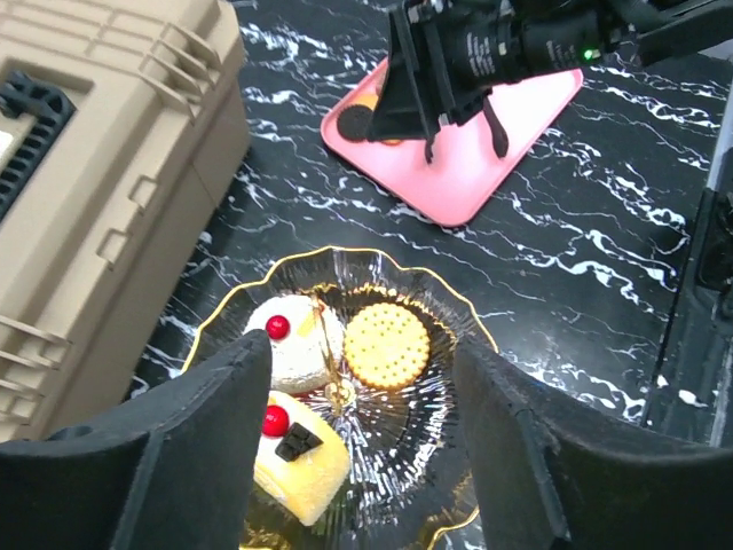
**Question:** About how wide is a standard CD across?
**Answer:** A standard CD is about 12 centimetres across.

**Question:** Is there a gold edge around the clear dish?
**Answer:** Yes, it has one

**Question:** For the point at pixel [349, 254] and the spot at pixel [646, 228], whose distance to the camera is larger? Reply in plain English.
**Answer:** When the point at pixel [349, 254] and the spot at pixel [646, 228] are compared by camera distance, the farther is the spot at pixel [646, 228].

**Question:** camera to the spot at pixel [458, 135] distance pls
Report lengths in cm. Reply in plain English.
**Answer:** The spot at pixel [458, 135] has a depth from the camera of 61.6 cm.

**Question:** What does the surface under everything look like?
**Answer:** Black marble pattern with white veins

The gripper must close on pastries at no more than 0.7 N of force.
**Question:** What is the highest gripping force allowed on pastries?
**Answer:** 0.7 N

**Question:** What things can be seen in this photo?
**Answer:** Glass plate, cakes, biscuits, pink tray, beige case, robot grippers

